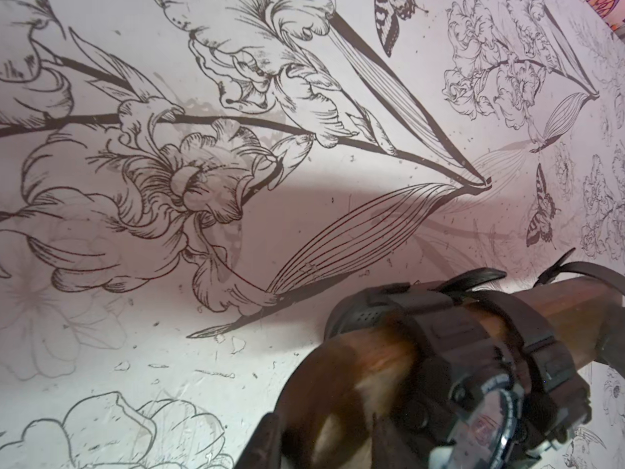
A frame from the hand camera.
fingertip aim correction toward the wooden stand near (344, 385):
0.4 cm right, 1.5 cm up
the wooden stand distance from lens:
9.1 cm
